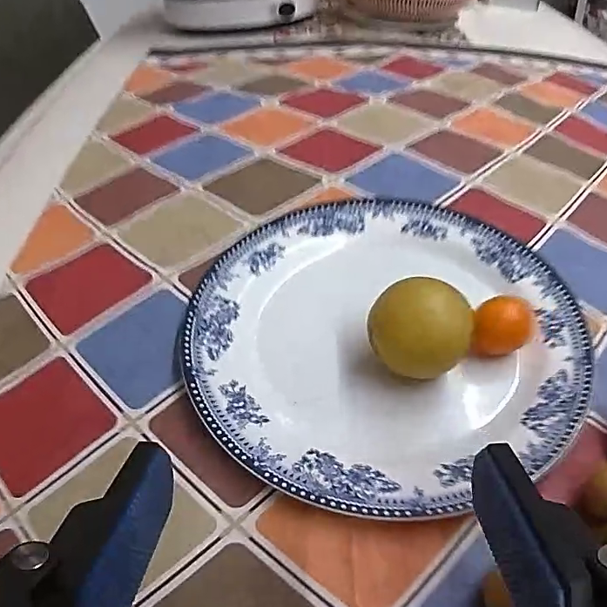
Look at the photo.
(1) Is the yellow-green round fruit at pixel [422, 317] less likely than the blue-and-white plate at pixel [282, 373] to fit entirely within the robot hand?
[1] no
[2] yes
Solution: [1] no
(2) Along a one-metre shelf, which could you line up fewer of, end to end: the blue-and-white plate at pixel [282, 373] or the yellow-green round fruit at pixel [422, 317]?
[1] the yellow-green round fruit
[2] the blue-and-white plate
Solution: [2] the blue-and-white plate
